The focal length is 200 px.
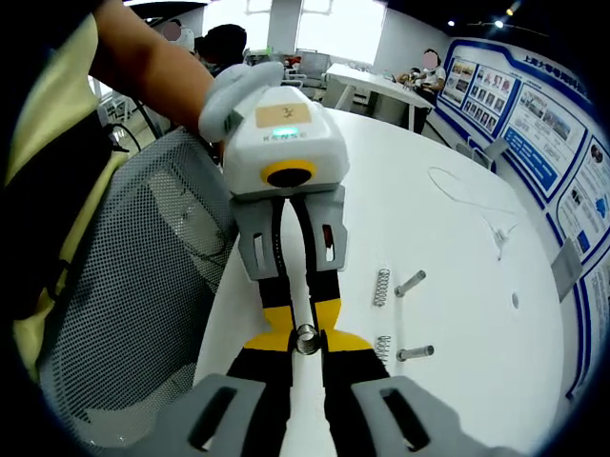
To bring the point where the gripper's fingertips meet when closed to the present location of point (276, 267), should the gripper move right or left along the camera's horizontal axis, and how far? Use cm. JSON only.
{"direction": "left", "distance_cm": 2.7}

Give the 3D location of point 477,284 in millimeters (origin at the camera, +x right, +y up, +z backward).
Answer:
(323, -91, -276)

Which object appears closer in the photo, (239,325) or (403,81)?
(239,325)

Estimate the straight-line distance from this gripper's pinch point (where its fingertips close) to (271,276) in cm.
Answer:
4.7

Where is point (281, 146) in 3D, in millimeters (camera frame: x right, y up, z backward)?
(-12, 38, -78)

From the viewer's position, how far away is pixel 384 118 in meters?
2.255

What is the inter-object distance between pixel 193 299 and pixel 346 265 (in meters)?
0.212

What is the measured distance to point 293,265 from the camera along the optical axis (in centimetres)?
26.0

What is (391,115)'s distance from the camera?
2.139 metres

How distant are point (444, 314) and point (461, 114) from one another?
3.856 meters

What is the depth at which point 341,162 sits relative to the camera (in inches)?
3.88

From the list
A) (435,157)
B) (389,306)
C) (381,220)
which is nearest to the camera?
(389,306)

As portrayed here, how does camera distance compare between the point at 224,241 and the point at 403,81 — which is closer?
the point at 224,241

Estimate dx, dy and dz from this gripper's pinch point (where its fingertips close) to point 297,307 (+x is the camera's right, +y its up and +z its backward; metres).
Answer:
(-0.017, -0.022, -0.102)

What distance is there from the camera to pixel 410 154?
1.697ft

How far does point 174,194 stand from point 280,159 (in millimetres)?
187

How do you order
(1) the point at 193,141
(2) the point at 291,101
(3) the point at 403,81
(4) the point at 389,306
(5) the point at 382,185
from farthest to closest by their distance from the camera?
1. (3) the point at 403,81
2. (5) the point at 382,185
3. (4) the point at 389,306
4. (1) the point at 193,141
5. (2) the point at 291,101

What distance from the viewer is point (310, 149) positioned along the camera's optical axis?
0.267 feet

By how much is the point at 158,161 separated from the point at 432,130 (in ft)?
14.465

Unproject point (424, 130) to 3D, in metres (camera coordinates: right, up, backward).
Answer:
(2.150, 1.965, -2.920)

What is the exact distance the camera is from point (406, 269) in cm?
27.7

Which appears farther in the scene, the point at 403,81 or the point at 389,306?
the point at 403,81

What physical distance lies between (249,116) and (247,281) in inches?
7.92

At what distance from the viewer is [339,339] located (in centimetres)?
9.5

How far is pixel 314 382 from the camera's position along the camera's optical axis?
0.177 meters

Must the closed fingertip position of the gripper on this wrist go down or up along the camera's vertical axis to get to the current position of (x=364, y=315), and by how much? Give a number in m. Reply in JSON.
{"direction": "down", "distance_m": 0.037}

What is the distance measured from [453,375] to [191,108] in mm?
486
